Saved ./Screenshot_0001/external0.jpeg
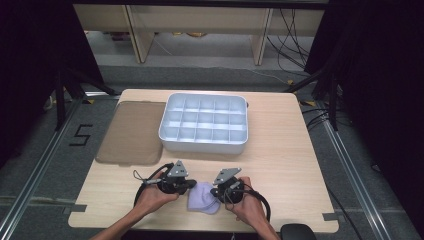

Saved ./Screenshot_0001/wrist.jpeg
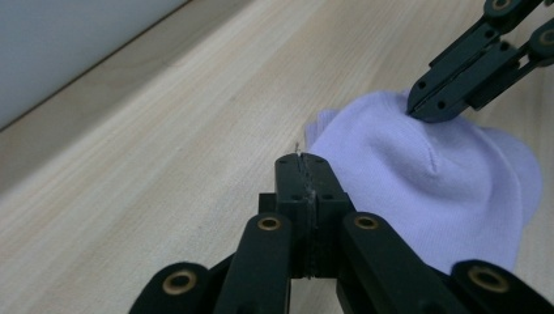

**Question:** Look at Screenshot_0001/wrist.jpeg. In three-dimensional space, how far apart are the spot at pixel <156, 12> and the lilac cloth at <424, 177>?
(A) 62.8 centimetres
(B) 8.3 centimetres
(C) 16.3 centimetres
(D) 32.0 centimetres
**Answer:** C

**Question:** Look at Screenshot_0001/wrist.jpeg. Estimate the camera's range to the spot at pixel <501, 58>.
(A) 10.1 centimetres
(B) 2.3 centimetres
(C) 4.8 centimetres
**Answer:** A

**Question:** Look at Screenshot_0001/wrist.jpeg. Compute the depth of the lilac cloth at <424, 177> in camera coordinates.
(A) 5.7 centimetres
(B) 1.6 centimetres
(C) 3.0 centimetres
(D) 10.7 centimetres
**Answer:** D

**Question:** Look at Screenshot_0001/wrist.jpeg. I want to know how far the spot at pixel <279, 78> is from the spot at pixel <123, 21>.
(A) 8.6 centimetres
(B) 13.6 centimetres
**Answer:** A

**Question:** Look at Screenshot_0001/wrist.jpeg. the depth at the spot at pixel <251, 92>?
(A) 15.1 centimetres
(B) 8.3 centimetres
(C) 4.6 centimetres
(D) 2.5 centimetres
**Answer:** A

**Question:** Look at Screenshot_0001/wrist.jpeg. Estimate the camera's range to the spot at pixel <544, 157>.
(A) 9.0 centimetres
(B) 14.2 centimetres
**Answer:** B

